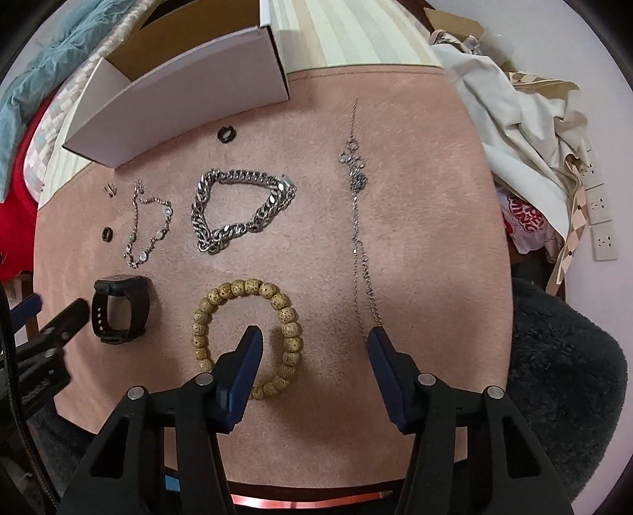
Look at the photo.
The camera depth at the surface at [454, 318] is 13.2cm.
Comparing the surface at [482, 93] and the surface at [357, 446], the more distant object is the surface at [482, 93].
The photo places the surface at [159, 378] at a depth of 14.8cm.
A string stretched from the surface at [357, 446] to the surface at [389, 260] would measure 12.7cm.
